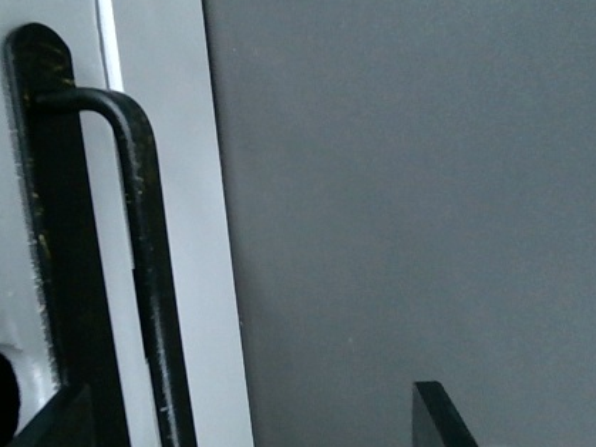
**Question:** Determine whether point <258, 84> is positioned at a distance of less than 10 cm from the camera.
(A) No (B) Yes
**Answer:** (A)

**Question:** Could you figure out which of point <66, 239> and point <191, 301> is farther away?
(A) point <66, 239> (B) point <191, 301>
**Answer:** (B)

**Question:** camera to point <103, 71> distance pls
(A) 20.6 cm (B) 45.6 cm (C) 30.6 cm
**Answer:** (A)

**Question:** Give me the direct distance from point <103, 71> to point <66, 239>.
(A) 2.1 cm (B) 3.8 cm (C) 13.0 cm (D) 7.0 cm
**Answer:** (D)

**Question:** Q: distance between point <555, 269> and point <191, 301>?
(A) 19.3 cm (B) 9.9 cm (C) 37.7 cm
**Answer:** (A)

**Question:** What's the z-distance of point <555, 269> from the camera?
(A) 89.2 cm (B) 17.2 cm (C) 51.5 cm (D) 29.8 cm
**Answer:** (D)

